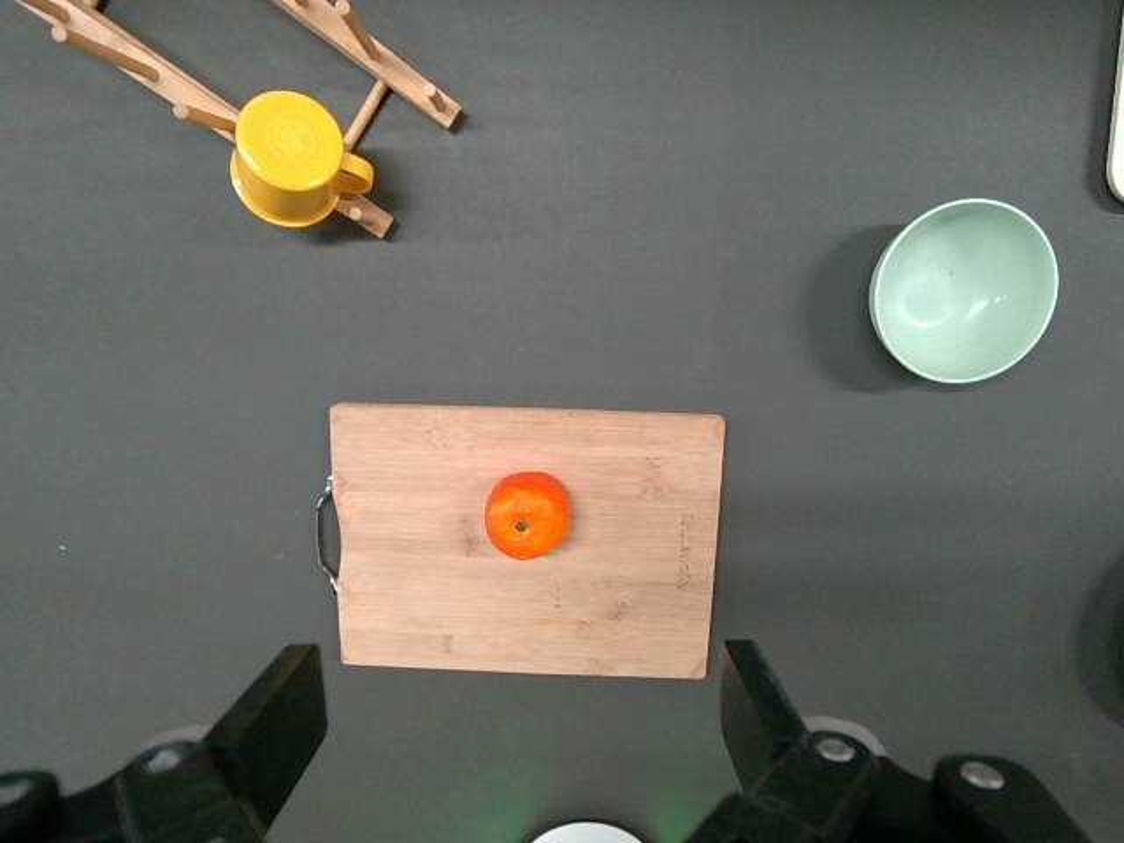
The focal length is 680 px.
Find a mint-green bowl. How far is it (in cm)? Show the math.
Location: (966, 281)
Edge pixels: (905, 229), (1028, 352)
Size in the image = √((1028 - 905)² + (352 - 229)²) = 174 px
Physical size ≈ 13.2 cm
Depth = focal length · physical size / size in the image = 680 · 13.2 / 174 = 51.6 cm
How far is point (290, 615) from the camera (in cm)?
62.3
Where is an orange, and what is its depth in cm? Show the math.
Location: (529, 501)
Edge pixels: (526, 473), (526, 559)
Size in the image = 559 - 473 = 86 px
Physical size ≈ 6.8 cm
Depth = focal length · physical size / size in the image = 680 · 6.8 / 86 = 53.8 cm
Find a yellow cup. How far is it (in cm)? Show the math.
Location: (290, 162)
Edge pixels: (245, 106), (329, 212)
Size in the image = √((329 - 245)² + (212 - 106)²) = 135 px
Physical size ≈ 8.9 cm
Depth = focal length · physical size / size in the image = 680 · 8.9 / 135 = 44.8 cm
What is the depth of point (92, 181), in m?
0.556
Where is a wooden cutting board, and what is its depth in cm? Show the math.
Location: (615, 605)
Edge pixels: (340, 534), (716, 547)
Size in the image = √((716 - 340)² + (547 - 534)²) = 376 px
Physical size ≈ 32.8 cm
Depth = focal length · physical size / size in the image = 680 · 32.8 / 376 = 59.3 cm
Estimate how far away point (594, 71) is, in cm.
53.2
